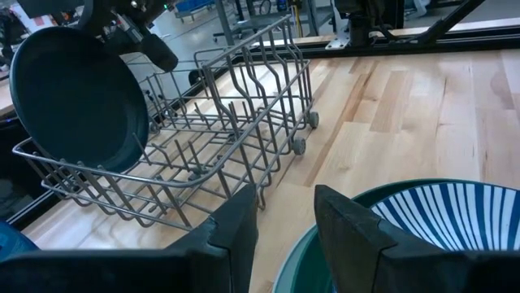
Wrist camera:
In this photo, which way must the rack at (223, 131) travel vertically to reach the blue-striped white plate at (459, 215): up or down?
down
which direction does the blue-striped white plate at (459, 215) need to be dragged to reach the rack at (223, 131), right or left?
left
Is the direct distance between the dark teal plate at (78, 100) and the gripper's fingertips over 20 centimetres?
yes
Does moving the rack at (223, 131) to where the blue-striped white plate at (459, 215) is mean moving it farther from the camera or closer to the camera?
closer
